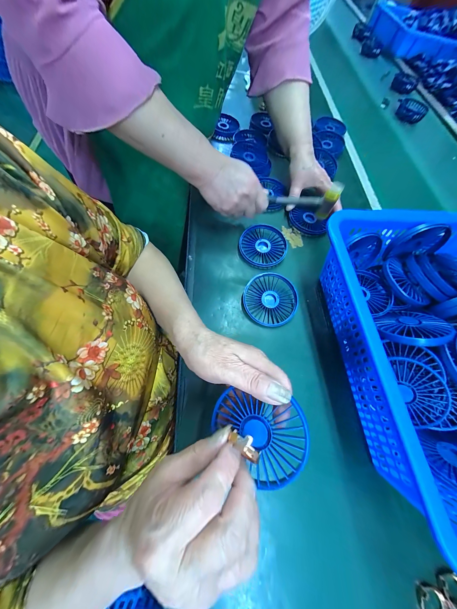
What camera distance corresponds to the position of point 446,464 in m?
0.245

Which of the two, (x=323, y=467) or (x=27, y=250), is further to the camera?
(x=323, y=467)

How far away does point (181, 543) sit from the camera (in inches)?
4.73

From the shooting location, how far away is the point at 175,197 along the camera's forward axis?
0.466 meters

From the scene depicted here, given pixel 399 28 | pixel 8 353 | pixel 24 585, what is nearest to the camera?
pixel 8 353

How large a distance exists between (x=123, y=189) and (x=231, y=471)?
53.8cm

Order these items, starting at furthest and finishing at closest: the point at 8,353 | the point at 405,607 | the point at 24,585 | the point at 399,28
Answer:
the point at 399,28 > the point at 405,607 > the point at 24,585 > the point at 8,353

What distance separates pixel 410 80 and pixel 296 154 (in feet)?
3.310

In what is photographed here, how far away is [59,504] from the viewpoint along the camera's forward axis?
167 millimetres

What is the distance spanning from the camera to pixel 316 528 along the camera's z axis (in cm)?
24.6

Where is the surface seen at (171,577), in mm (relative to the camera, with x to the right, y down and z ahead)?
(-32, 152, 115)

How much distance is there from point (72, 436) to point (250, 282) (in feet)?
0.940

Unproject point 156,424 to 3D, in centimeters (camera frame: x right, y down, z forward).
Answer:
(-10.6, 17.7, 30.4)

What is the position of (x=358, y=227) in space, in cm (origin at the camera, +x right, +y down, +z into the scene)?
(20.1, -11.9, 31.8)

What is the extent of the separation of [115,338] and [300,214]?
421 mm

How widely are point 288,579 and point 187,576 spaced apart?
0.646ft

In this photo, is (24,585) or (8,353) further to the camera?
(24,585)

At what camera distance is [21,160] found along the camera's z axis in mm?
152

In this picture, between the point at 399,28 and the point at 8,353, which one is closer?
the point at 8,353

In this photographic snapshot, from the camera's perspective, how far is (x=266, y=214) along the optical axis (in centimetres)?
44.1

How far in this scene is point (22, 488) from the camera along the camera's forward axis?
0.145m

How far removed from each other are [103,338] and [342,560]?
0.364 meters

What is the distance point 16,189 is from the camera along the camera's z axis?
0.481ft
